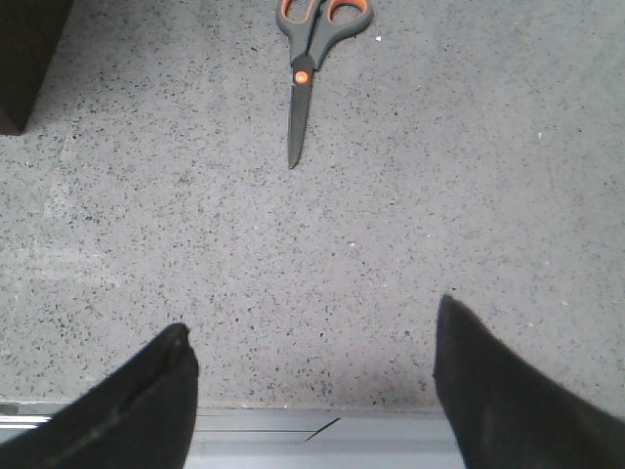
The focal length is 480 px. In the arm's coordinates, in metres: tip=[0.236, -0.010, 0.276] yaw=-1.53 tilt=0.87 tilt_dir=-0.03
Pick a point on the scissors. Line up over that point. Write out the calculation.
Scissors: at (313, 34)
Going straight down, the gripper lands at: (297, 433)
Gap right in the image: about 0.011 m
Gap up in the image: about 0.300 m
Image right, in the arm's axes = (cos(yaw), sin(yaw)) = (cos(-1.53), sin(-1.53)) = (0.041, -0.999)
Image up, in the arm's axes = (-sin(yaw), cos(yaw)) = (0.999, 0.041)
Move = gap right * image right + gap up * image up = 0.011 * (0.041, -0.999) + 0.300 * (0.999, 0.041) = (0.300, 0.001) m
New position = tip + move = (0.236, -0.010) + (0.300, 0.001) = (0.536, -0.009) m
Length of the move = sqrt(0.300^2 + 0.001^2) = 0.300 m
Lined up before the move (within 0.02 m)? 0.300 >= 0.02, so no
